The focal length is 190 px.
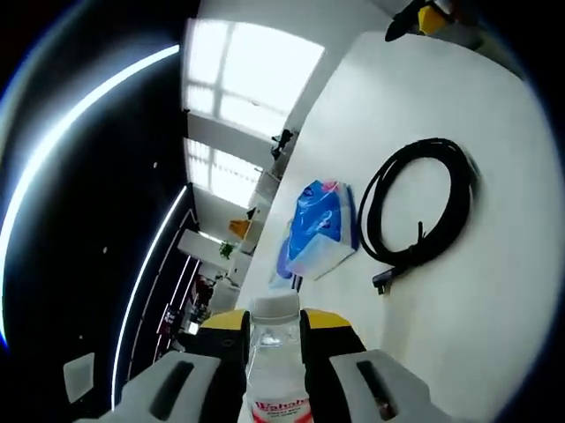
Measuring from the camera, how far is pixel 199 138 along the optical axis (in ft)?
9.948

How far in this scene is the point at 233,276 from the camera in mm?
2767

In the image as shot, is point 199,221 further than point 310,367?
Yes

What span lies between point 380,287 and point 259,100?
2.697m

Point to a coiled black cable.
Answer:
(419, 207)

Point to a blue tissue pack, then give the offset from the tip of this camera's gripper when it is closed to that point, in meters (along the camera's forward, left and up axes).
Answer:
(320,227), offset (0.094, -0.052, 0.045)

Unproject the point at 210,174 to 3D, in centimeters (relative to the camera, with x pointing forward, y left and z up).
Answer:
(394.5, 154.7, 112.3)

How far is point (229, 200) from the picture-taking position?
15.251 feet

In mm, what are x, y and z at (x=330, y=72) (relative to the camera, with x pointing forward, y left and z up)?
(1530, -586, 1703)

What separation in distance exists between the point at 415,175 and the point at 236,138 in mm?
3152

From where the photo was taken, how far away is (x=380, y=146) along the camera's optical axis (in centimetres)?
23.4

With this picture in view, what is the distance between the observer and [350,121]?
396 millimetres

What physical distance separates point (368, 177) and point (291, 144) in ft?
7.451

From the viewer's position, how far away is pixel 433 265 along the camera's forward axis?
10.1 cm

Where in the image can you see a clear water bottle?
(275, 370)

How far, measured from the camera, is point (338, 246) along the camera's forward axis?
0.208 meters

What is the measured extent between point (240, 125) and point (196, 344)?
3.082 metres

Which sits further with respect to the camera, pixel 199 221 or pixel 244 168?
pixel 199 221

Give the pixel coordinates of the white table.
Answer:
(494, 291)

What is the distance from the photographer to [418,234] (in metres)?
0.126

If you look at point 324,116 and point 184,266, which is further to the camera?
point 184,266
